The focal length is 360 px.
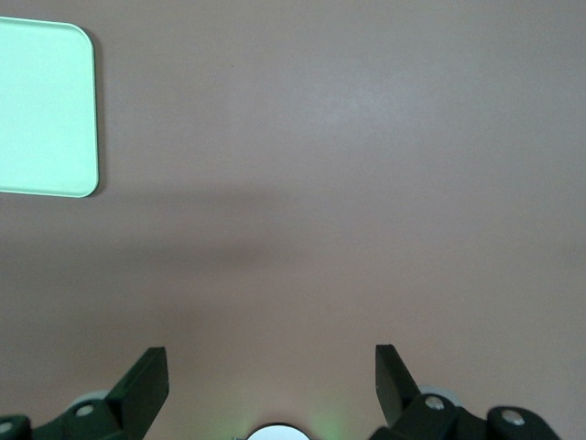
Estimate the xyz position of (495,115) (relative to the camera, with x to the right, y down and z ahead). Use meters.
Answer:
(0.325, -0.173, 0.570)

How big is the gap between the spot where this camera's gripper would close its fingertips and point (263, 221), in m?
0.45

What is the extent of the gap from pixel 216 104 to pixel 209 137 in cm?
5.2

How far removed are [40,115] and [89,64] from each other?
118 millimetres

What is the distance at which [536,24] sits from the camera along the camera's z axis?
1.774 feet

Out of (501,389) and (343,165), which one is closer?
(343,165)

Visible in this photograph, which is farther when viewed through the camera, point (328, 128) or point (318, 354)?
point (318, 354)

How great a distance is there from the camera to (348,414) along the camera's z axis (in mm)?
693

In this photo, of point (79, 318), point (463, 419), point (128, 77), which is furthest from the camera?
point (79, 318)

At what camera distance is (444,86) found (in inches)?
22.09

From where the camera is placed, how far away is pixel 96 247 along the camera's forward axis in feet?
2.04

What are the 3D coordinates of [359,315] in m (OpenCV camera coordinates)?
(0.117, 0.173, 0.648)

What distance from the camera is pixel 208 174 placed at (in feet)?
1.95

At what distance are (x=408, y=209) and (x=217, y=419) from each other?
0.55 metres

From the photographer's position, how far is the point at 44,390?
686mm

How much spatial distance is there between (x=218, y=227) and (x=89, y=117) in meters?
0.28

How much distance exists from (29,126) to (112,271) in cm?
27.6

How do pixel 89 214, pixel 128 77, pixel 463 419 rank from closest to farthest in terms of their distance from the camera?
1. pixel 463 419
2. pixel 128 77
3. pixel 89 214

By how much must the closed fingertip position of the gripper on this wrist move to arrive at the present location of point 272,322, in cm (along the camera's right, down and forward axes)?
(-3.1, 12.5, 48.8)

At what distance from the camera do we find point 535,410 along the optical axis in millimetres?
689

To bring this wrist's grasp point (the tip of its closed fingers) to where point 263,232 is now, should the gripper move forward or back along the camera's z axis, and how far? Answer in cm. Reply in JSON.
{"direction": "forward", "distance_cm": 45.2}

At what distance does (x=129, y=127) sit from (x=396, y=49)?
17.52 inches

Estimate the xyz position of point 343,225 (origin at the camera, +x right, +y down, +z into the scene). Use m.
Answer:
(0.083, 0.008, 0.612)

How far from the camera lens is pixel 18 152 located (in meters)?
0.59

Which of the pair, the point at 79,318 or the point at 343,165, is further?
the point at 79,318

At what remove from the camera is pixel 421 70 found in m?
0.56

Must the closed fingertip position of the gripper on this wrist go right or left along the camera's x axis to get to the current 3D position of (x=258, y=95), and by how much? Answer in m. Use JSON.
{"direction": "left", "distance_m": 0.048}
